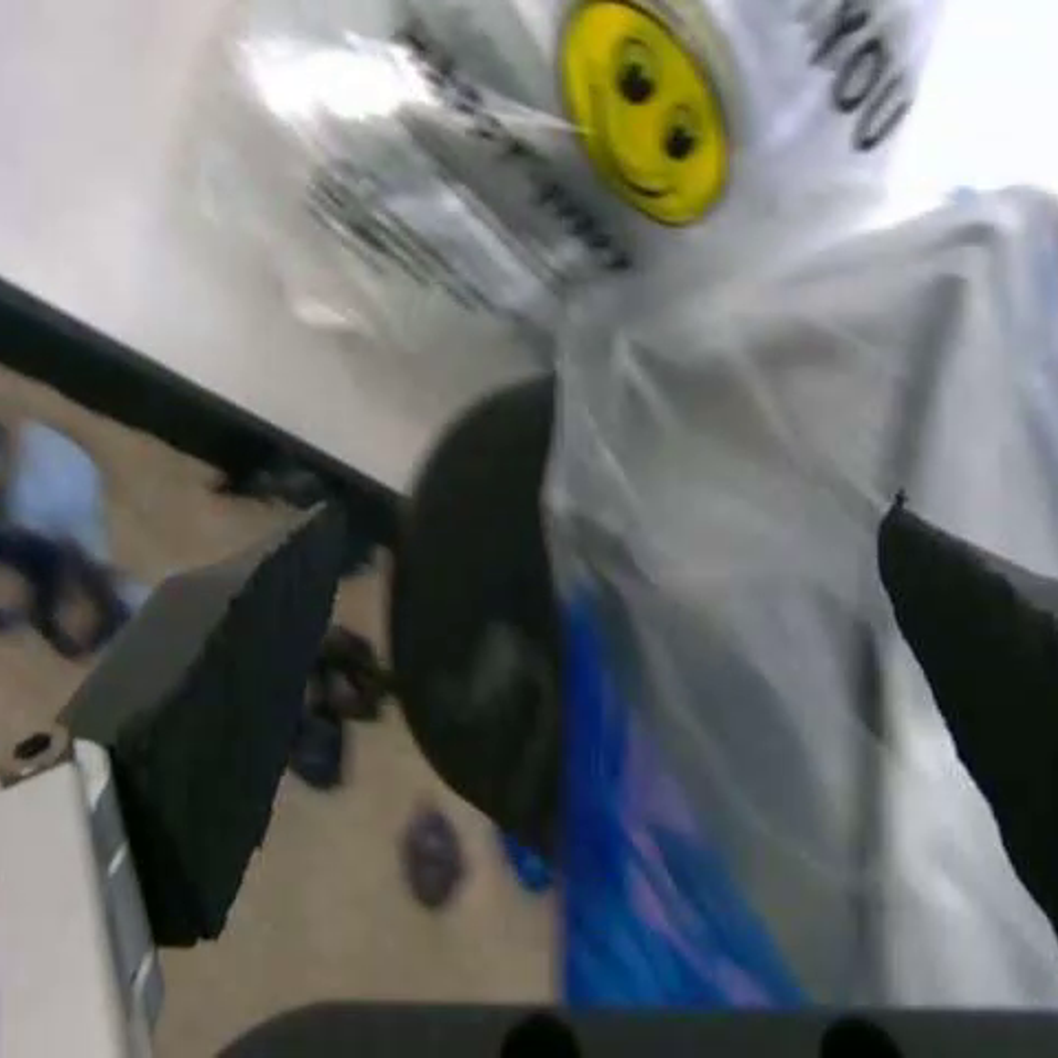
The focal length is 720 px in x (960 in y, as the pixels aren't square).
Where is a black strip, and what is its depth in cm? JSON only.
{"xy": [7, 325], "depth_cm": 43.8}
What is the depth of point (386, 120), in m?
0.34
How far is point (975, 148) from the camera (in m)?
0.47
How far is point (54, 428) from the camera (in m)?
0.46
